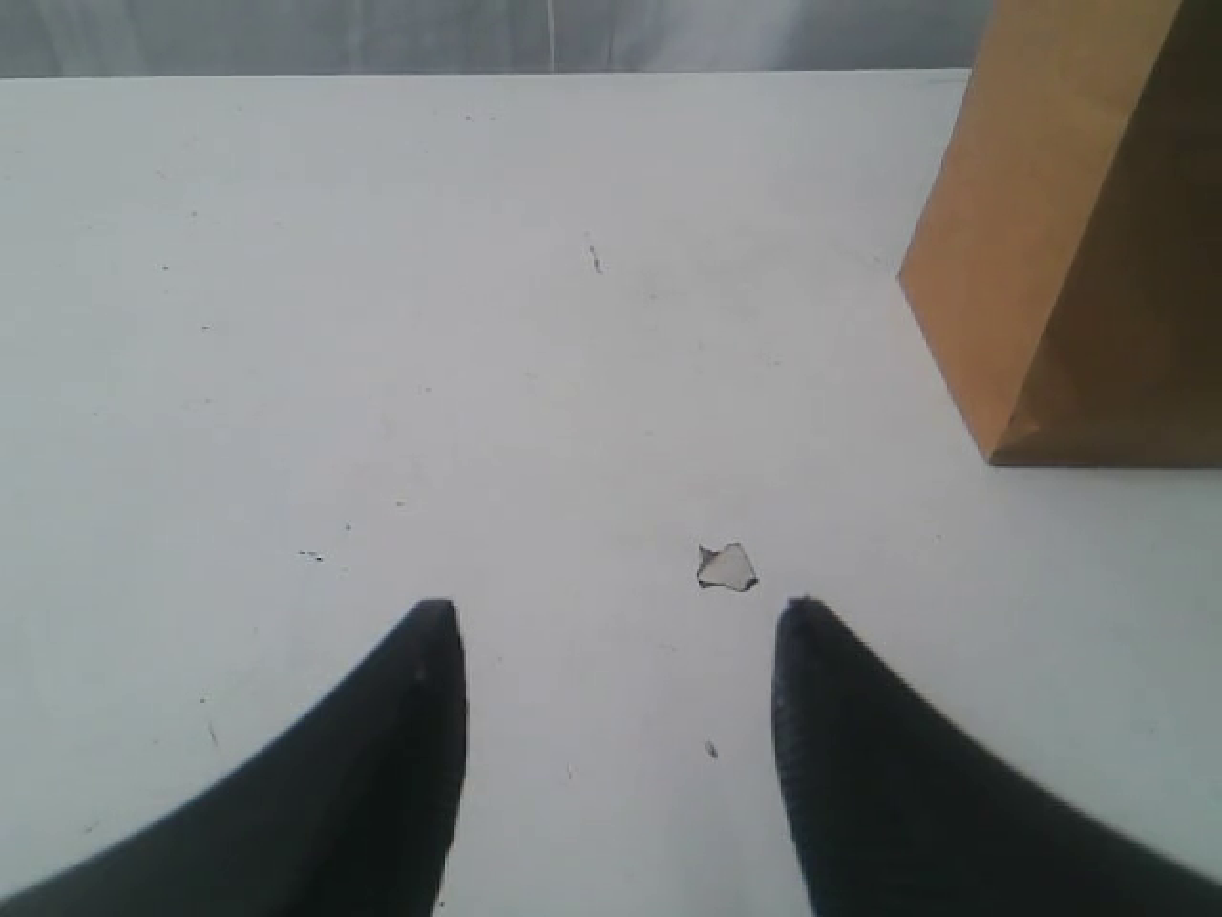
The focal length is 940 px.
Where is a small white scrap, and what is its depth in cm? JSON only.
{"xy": [726, 564], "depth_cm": 34.1}
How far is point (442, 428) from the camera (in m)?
0.396
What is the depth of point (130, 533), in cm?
34.3
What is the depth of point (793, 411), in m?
0.415
